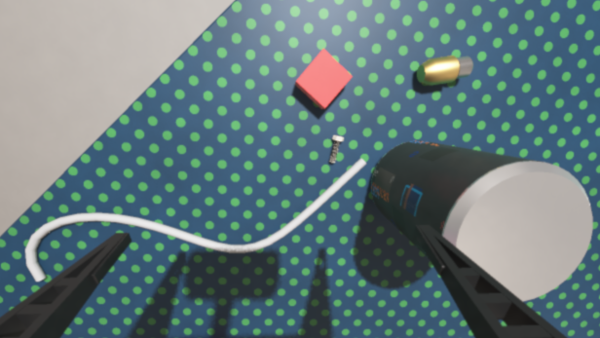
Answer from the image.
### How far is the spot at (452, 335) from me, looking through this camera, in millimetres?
268 mm.

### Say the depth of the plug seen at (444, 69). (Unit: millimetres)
196 mm.

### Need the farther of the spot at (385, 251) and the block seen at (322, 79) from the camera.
The spot at (385, 251).

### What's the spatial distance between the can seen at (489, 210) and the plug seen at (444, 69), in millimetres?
121 mm.

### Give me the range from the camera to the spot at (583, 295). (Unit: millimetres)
270 mm.

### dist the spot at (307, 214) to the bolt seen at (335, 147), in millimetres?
62 mm.

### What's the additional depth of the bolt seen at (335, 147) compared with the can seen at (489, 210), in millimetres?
95 mm.

